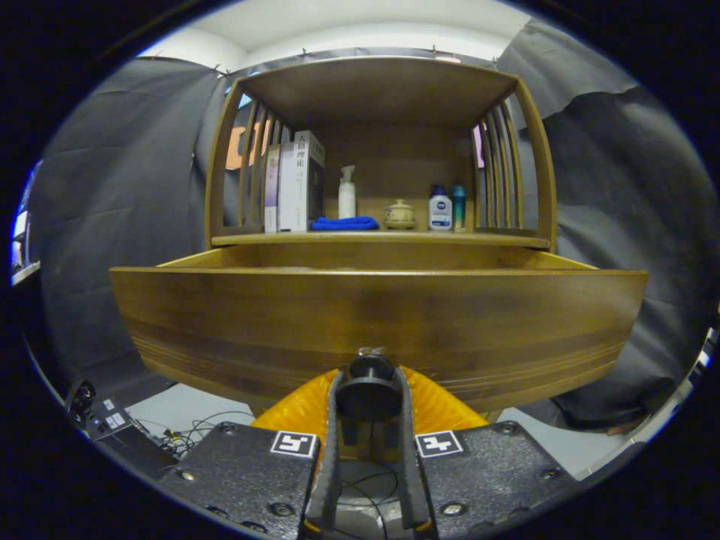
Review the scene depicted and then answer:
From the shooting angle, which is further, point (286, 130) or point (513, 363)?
point (286, 130)

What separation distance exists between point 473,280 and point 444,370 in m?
0.072

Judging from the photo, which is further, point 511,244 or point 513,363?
point 511,244

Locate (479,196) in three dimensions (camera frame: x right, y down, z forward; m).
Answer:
(0.321, -0.233, 0.570)

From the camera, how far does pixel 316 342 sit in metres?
0.141

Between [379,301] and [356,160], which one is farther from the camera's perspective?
[356,160]

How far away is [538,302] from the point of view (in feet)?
0.403

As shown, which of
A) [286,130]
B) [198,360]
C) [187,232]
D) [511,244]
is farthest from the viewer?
[187,232]

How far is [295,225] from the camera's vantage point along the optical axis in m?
0.509

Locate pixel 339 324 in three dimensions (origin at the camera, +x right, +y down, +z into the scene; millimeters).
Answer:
(-12, 36, 136)

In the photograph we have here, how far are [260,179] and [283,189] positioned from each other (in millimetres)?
71

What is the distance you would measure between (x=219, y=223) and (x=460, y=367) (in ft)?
1.358

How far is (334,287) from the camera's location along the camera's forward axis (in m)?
0.131

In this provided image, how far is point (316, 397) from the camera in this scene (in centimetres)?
10.1

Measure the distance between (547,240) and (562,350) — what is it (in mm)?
240

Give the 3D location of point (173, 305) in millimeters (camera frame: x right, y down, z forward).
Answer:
(-148, 31, 145)

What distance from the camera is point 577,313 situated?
0.398 ft

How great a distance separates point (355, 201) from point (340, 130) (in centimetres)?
26.2

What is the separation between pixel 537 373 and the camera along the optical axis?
0.136 metres

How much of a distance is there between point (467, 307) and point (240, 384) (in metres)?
0.183

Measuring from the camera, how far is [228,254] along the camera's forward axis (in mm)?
343

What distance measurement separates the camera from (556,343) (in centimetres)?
12.9

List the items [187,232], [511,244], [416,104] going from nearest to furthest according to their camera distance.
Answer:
1. [511,244]
2. [416,104]
3. [187,232]
